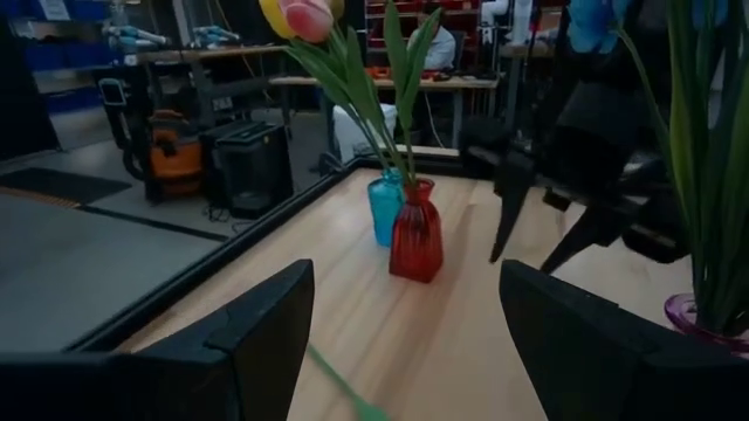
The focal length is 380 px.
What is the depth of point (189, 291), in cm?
43.3
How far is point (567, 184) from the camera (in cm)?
28.5
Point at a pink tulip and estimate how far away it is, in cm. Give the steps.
Pixel: (310, 21)
Endpoints: (287, 21), (332, 21)
Apparent size = 332 - 287 = 45 px
Real size ≈ 3.7 cm
Distance = focal length × real size / apparent size = 380 × 3.7 / 45 = 31.2 cm
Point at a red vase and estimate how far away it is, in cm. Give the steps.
Pixel: (417, 256)
Endpoints: (416, 180), (416, 280)
Apparent size = 280 - 180 = 100 px
Real size ≈ 11.5 cm
Distance = focal length × real size / apparent size = 380 × 11.5 / 100 = 43.7 cm
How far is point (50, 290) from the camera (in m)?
1.833
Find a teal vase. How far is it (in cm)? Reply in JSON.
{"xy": [386, 187], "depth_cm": 48.1}
